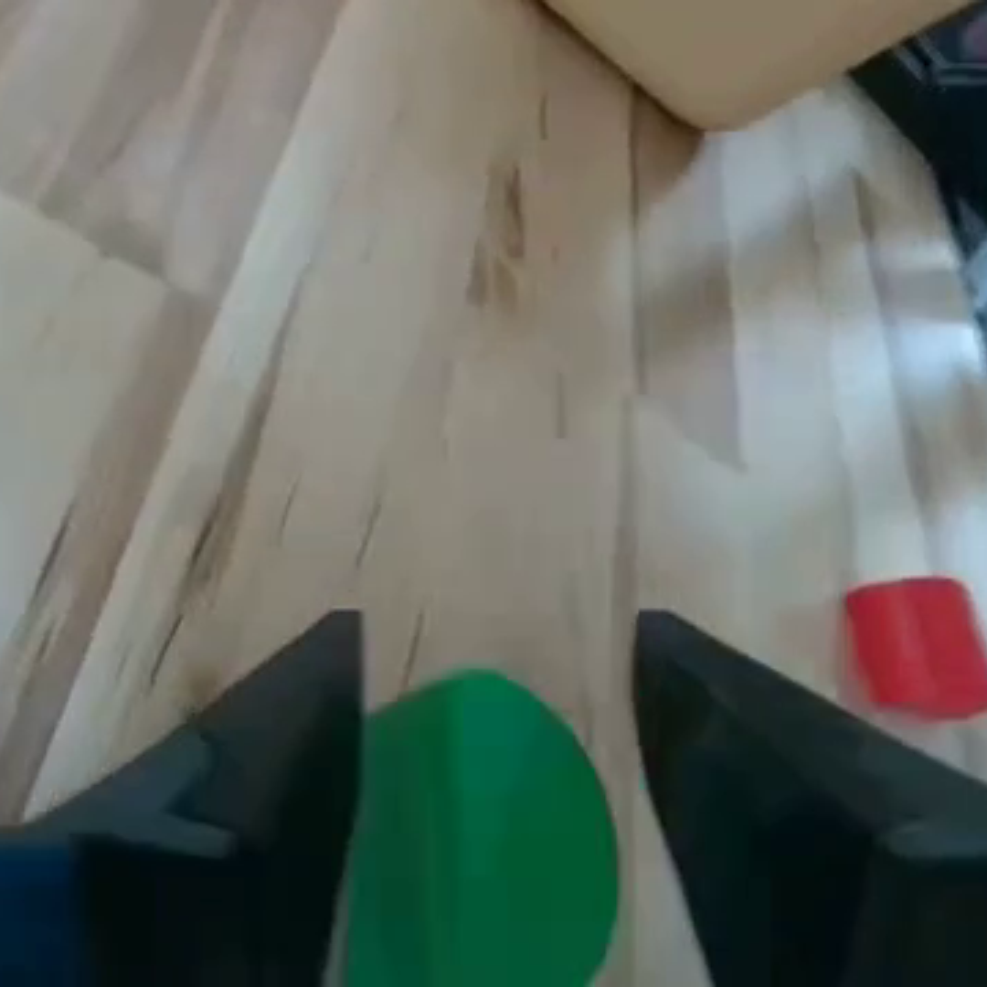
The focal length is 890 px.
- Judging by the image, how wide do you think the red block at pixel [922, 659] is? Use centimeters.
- 3.1 centimeters
